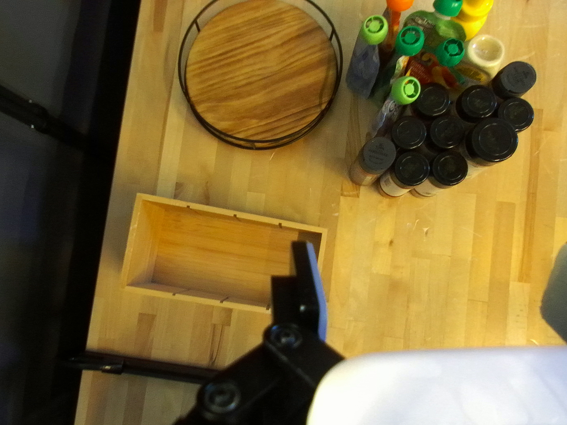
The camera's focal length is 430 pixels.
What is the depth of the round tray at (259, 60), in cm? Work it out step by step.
Real size: about 24.7 cm
Opposite edges: (178, 74), (341, 74)
Size in pixels = 341 - 178 = 163 px
Depth = focal length * real size / size in pixels = 430 * 24.7 / 163 = 65.2 cm
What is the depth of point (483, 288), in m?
0.615
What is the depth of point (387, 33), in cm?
50.7
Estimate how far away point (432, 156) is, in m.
0.543
